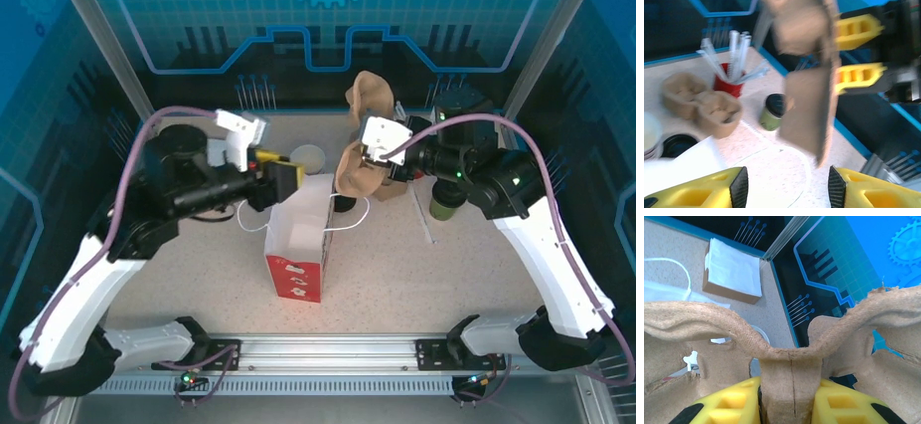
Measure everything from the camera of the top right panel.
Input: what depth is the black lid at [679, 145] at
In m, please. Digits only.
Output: 0.489
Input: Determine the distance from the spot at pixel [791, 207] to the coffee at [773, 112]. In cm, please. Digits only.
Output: 25.9
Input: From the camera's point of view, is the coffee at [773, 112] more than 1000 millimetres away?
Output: no
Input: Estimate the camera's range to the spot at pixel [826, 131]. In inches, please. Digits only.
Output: 6.0
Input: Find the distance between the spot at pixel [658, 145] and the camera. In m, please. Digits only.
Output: 0.360
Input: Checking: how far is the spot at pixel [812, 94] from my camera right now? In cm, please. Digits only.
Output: 16.5
